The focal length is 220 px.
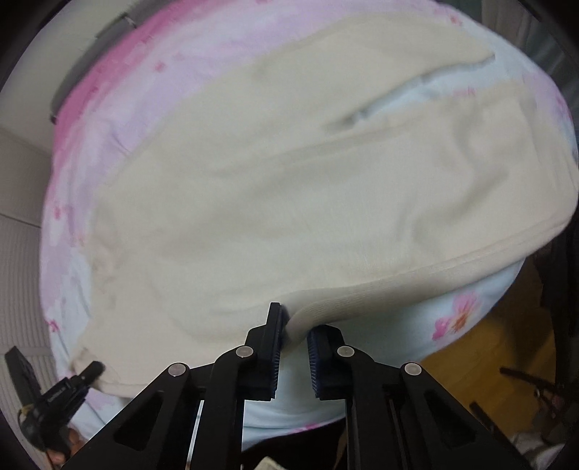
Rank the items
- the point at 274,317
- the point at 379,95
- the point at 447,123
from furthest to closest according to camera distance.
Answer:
1. the point at 379,95
2. the point at 447,123
3. the point at 274,317

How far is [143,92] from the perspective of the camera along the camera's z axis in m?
0.320

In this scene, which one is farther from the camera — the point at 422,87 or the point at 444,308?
the point at 422,87

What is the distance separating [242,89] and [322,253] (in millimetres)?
260

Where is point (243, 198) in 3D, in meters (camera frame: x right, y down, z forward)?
(-0.049, -0.051, 0.220)

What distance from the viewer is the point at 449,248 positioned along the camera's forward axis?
15.0 centimetres

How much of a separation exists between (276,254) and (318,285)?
47mm

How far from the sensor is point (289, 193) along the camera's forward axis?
0.211 metres

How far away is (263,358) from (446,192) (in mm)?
188

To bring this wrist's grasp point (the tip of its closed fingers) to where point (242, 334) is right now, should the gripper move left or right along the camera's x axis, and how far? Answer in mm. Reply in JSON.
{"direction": "left", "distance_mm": 46}

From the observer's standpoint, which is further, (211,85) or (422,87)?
(211,85)

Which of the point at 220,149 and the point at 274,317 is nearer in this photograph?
the point at 274,317

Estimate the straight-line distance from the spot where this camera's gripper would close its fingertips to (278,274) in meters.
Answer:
0.065

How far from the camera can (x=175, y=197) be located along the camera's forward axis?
0.250 meters

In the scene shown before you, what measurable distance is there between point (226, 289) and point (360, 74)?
1.019ft

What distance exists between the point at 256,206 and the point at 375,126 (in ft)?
0.518

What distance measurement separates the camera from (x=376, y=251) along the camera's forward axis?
170 mm

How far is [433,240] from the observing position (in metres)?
0.155

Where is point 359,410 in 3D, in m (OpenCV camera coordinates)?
(0.019, 0.046, 0.049)

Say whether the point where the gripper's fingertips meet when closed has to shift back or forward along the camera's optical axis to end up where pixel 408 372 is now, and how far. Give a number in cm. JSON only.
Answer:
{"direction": "back", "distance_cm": 6.7}

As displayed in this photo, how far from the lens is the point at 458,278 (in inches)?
4.20

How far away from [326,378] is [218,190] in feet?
0.692

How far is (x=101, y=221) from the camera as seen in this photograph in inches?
11.65

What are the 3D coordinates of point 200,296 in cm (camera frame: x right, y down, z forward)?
(-9.4, 4.8, 21.2)

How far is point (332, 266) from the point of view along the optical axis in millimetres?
178

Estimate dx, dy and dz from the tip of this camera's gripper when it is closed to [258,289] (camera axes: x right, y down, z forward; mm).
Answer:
(-31, -1, 64)

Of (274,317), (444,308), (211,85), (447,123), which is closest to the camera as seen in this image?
(274,317)
